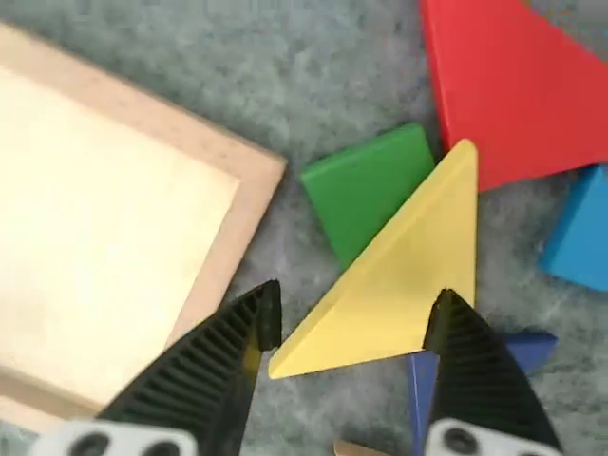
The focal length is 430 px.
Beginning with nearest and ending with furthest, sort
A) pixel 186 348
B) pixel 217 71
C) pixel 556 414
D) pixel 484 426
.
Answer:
pixel 484 426, pixel 186 348, pixel 217 71, pixel 556 414

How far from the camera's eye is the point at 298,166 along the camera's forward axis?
0.128m

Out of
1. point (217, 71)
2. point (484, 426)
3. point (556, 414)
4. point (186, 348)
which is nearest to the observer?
point (484, 426)

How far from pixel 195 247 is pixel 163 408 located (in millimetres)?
63

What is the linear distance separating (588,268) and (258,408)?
11.7cm

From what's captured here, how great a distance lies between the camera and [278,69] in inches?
4.64

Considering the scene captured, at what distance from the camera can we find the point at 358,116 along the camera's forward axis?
0.121m

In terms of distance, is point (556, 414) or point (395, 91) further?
point (556, 414)

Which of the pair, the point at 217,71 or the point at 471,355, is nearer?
the point at 471,355

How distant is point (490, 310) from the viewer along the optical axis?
0.140 meters

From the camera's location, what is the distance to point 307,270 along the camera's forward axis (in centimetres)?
13.7

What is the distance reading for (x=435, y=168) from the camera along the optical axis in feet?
0.397

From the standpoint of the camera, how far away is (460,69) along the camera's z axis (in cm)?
11.6

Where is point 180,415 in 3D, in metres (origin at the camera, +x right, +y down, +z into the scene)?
(-0.025, 0.035, 0.080)

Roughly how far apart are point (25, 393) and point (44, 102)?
0.316ft

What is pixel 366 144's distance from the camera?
0.404 ft

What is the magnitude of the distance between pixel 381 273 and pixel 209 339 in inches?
1.96

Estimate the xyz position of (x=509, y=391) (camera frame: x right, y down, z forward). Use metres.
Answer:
(0.039, 0.032, 0.085)

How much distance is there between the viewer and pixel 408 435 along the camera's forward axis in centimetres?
15.7

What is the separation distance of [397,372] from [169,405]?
0.292 feet

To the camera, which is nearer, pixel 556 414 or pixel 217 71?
pixel 217 71

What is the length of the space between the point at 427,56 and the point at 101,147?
0.318 ft

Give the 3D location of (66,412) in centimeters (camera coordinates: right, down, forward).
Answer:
(-8.4, 6.3, 14.7)
